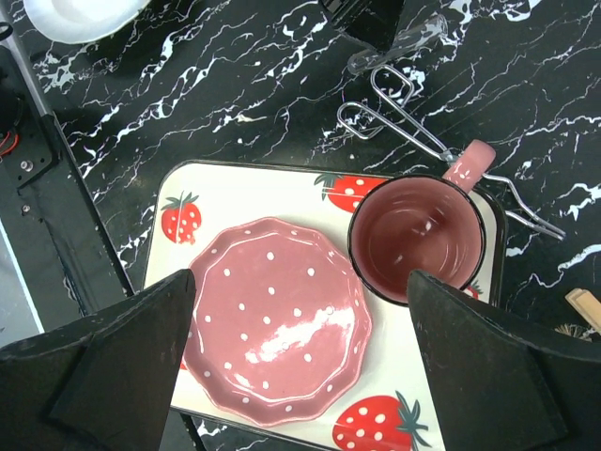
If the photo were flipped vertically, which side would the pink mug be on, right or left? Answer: Right
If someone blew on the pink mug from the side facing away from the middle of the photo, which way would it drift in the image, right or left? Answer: Left
